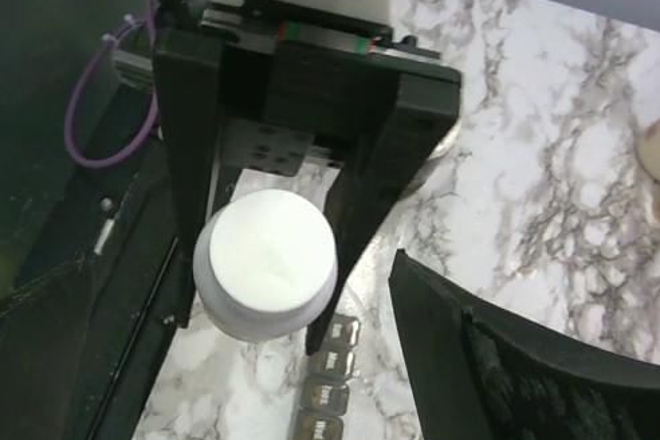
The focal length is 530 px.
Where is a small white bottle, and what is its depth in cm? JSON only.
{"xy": [264, 267], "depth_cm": 15.8}
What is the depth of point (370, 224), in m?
0.198
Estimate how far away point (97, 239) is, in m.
0.508
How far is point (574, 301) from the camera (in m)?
0.503
